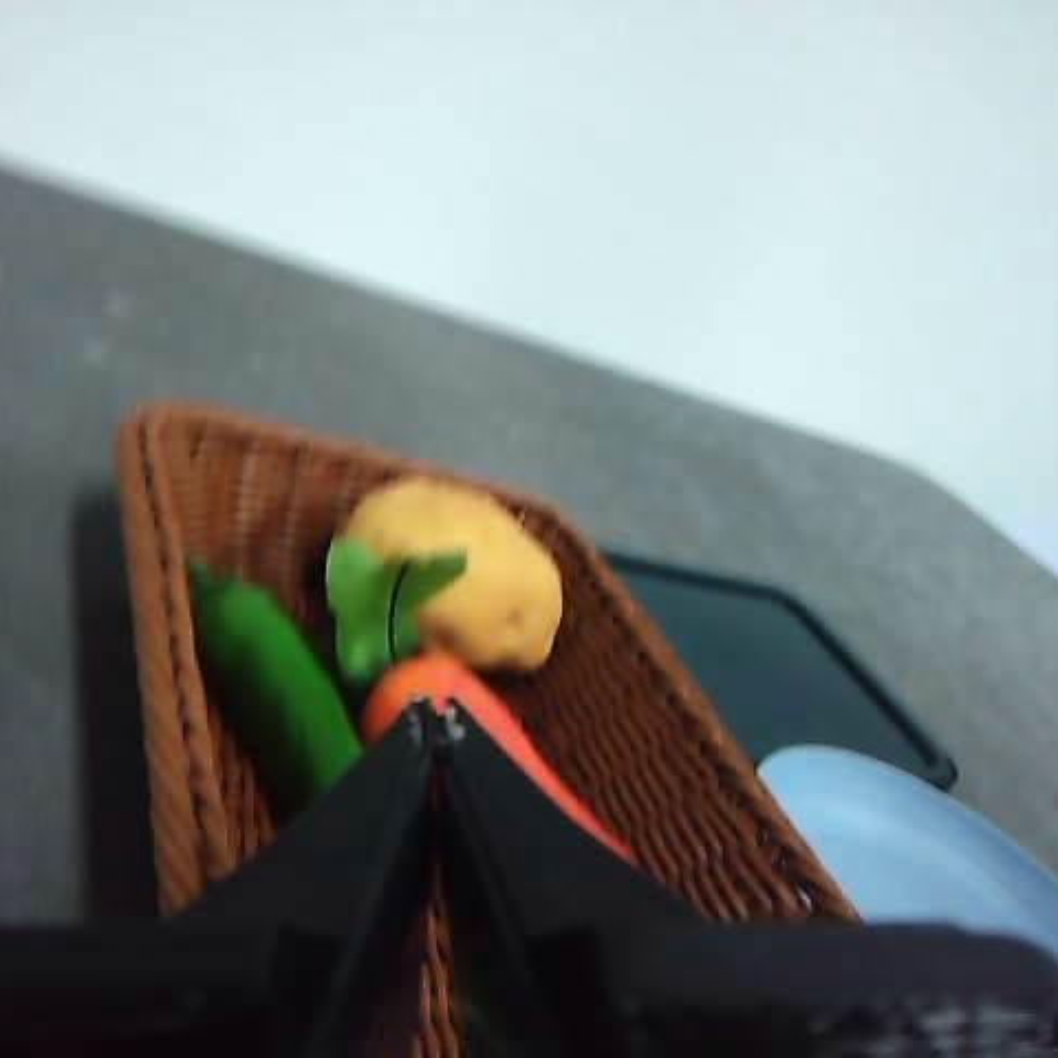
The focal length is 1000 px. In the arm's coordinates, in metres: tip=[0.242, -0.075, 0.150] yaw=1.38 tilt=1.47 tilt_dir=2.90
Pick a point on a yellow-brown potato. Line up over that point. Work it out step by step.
Yellow-brown potato: pixel (472, 576)
Spot straight below the gripper: below the picture
Error right in the picture ≈ 0.048 m
Error up in the picture ≈ 0.190 m
Picture right, in the arm's axes = (cos(yaw), sin(yaw)) = (cos(1.38), sin(1.38)) = (0.190, 0.982)
Picture up, in the arm's axes = (-sin(yaw), cos(yaw)) = (-0.982, 0.190)
Move = error right × picture right + error up × picture up = 0.048 × (0.190, 0.982) + 0.190 × (-0.982, 0.190) = (-0.177, 0.083) m
Goal = tip + move = (0.242, -0.075) + (-0.177, 0.083) = (0.065, 0.008) m
Length of the move = √((-0.177)² + 0.083²) = 0.195 m
Lined up before moving (within 0.02 m)? 0.195 ≥ 0.02, so no
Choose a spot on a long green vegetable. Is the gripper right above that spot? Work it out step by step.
Long green vegetable: pixel (270, 684)
Spot straight below the gripper: below the picture
Error right in the picture ≈ -0.005 m
Error up in the picture ≈ 0.128 m
Picture right, in the arm's axes = (cos(yaw), sin(yaw)) = (cos(1.38), sin(1.38)) = (0.190, 0.982)
Picture up, in the arm's axes = (-sin(yaw), cos(yaw)) = (-0.982, 0.190)
Move = error right × picture right + error up × picture up = -0.005 × (0.190, 0.982) + 0.128 × (-0.982, 0.190) = (-0.127, 0.019) m
Goal = tip + move = (0.242, -0.075) + (-0.127, 0.019) = (0.115, -0.056) m
Length of the move = √((-0.127)² + 0.019²) = 0.128 m
Lined up (within 0.02 m)? 0.128 ≥ 0.02, so no
